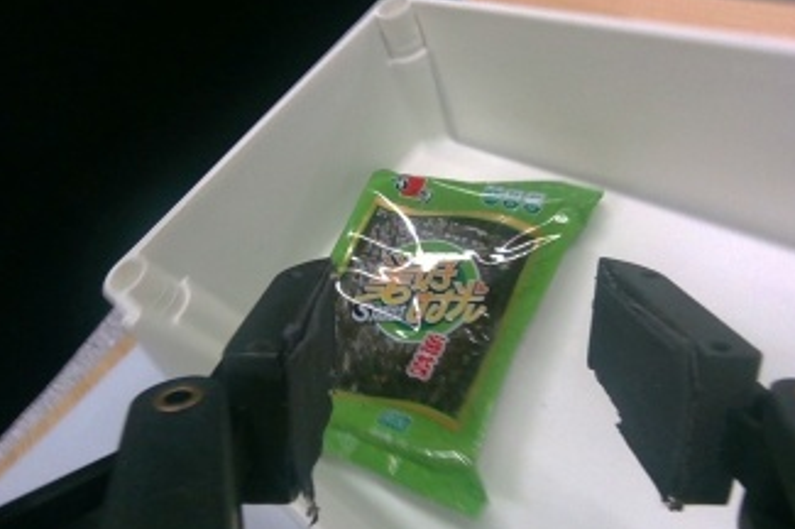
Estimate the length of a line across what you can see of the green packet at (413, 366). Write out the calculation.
True span ≈ 13.1 cm
Opposite edges: (374, 471), (481, 184)
Apparent span = √((481 − 374)² + (471 − 184)²) = 306 px
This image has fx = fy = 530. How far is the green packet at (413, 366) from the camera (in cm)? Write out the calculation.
Distance from the camera = focal length × true span / apparent span = 530 × 13.1 / 306 = 22.7 cm
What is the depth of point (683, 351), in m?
0.072
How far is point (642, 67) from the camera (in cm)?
19.9
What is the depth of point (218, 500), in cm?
5.2
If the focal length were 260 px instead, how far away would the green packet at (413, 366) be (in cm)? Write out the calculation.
Distance from the camera = focal length × true span / apparent span = 260 × 13.1 / 306 = 11.1 cm
